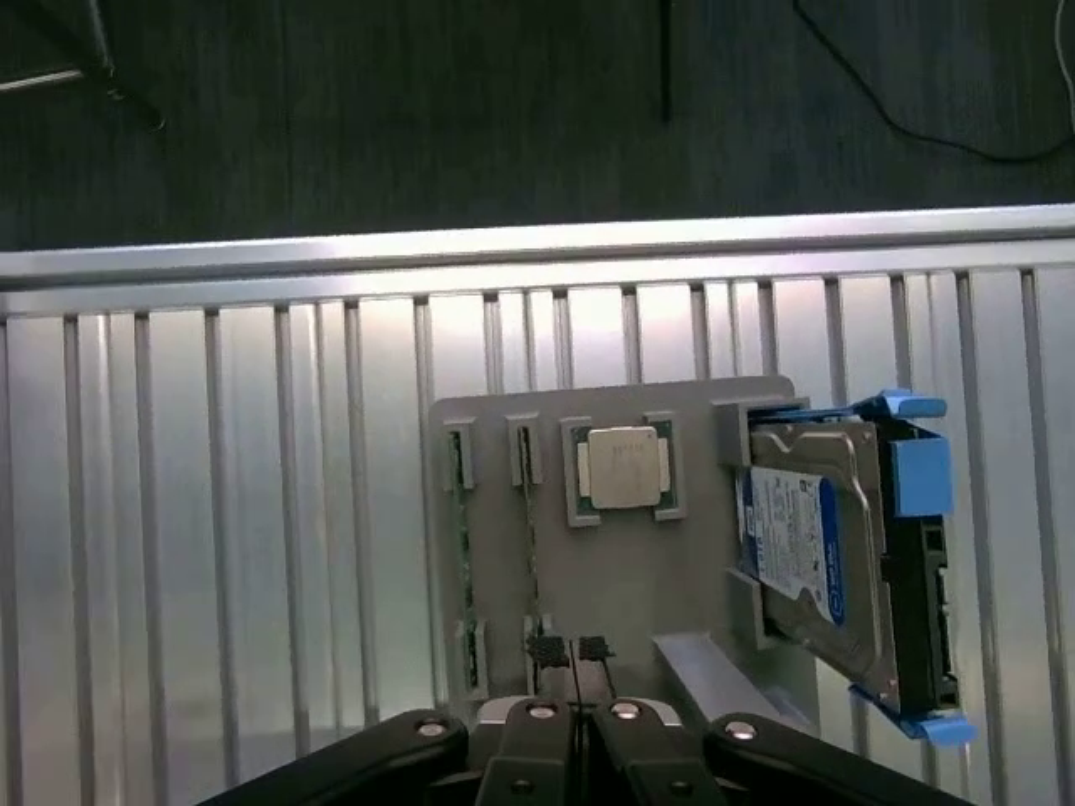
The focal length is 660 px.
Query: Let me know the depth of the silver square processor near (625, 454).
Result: 14.1in
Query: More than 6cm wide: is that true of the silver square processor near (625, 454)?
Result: No
